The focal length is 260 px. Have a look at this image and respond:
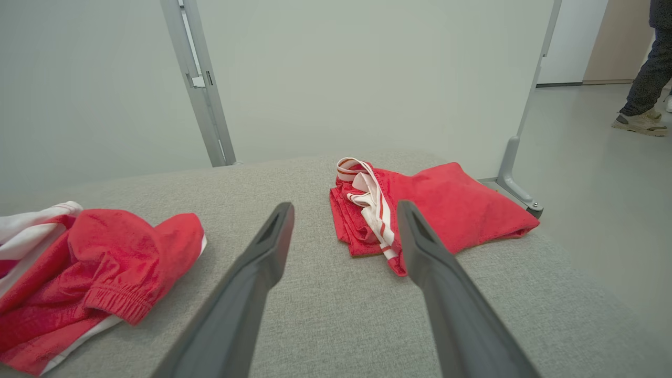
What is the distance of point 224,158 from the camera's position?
79.3 centimetres

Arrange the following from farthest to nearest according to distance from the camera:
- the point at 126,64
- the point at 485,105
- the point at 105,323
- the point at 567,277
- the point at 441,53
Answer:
the point at 485,105
the point at 441,53
the point at 126,64
the point at 567,277
the point at 105,323

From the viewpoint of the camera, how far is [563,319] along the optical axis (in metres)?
0.208

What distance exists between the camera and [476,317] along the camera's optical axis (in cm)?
6.1

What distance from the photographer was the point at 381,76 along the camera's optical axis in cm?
74.5

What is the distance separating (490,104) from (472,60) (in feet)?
0.554

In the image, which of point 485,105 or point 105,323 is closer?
point 105,323

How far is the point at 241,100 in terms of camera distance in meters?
0.720

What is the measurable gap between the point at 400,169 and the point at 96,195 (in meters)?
0.490

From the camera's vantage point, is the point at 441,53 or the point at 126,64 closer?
the point at 126,64

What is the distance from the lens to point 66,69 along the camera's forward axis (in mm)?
602

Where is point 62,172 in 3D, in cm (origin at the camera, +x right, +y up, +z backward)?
(-80.0, 4.8, -72.3)

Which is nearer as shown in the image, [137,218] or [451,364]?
[451,364]

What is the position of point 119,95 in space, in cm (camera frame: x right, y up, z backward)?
(-56.0, 24.5, -65.4)

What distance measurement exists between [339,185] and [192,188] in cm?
23.0

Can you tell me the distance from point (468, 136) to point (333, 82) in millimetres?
509

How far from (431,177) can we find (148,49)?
72.4 cm

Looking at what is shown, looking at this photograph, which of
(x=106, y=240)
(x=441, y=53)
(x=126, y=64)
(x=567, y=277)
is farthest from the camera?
(x=441, y=53)

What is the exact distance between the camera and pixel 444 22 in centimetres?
69.7

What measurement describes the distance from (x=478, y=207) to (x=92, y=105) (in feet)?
2.987

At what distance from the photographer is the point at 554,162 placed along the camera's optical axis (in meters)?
1.358

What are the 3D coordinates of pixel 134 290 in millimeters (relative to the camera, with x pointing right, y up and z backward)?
(-151, -76, -190)

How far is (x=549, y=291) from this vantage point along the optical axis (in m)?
0.232
